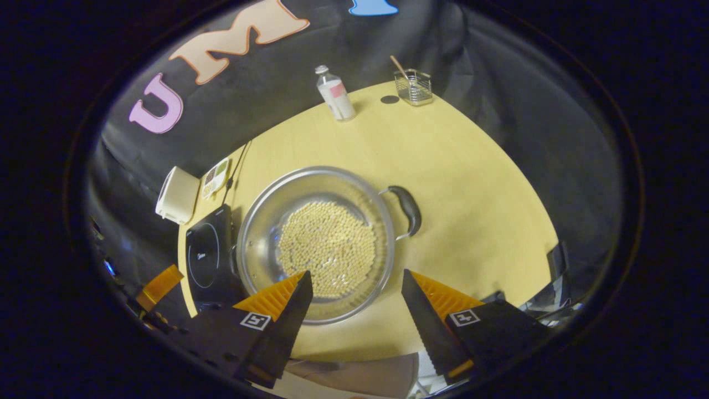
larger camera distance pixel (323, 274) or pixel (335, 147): pixel (335, 147)
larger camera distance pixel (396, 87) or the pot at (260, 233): pixel (396, 87)
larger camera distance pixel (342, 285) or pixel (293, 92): pixel (293, 92)
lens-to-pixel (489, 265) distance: 211 mm
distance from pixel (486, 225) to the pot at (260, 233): 412 mm
